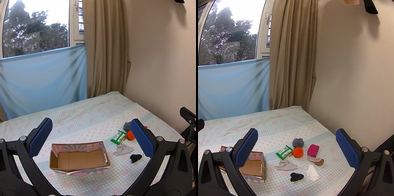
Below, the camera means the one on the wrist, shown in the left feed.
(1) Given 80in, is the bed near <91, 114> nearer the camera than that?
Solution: Yes
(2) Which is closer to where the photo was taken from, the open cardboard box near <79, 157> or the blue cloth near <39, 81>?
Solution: The open cardboard box
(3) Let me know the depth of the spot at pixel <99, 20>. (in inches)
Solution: 28.1in
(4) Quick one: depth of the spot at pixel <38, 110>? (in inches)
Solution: 38.8in
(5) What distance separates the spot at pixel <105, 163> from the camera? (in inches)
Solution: 18.0in
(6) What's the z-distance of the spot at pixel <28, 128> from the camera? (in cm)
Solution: 67.5cm
